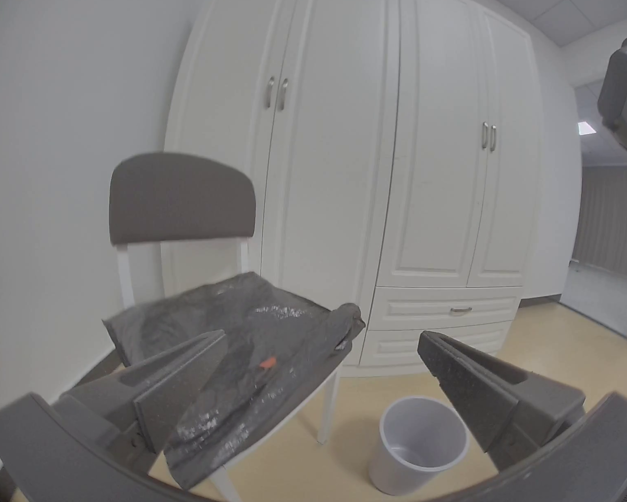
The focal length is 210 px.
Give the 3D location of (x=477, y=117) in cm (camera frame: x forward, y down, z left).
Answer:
(56.7, -49.2, -62.2)

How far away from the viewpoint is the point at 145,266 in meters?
0.68

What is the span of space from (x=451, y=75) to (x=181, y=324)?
1.10m

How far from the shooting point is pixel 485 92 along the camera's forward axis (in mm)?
535

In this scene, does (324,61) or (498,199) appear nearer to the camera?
(324,61)

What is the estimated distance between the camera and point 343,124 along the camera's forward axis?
59.2 cm

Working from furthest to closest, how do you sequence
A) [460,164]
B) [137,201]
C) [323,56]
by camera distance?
1. [460,164]
2. [323,56]
3. [137,201]

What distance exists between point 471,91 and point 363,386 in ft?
4.15

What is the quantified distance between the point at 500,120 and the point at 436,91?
1.055 feet

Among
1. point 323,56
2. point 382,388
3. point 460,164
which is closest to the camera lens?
point 323,56

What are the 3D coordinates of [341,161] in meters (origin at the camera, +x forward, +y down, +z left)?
(0.623, -0.280, -0.087)

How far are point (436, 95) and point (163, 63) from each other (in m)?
1.04

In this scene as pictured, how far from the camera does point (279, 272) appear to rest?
28.25 inches

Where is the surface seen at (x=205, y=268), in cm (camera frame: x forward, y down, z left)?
(71.2, 6.6, 38.4)

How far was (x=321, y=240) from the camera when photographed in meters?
0.69

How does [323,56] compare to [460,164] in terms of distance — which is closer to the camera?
[323,56]

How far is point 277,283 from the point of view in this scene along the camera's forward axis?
2.388 feet

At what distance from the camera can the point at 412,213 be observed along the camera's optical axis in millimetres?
664

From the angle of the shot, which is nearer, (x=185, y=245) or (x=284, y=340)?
(x=284, y=340)

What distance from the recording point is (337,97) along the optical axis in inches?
22.40

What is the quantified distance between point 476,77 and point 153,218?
116.9 cm

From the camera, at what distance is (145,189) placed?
1.201 ft

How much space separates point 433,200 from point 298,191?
1.531 feet
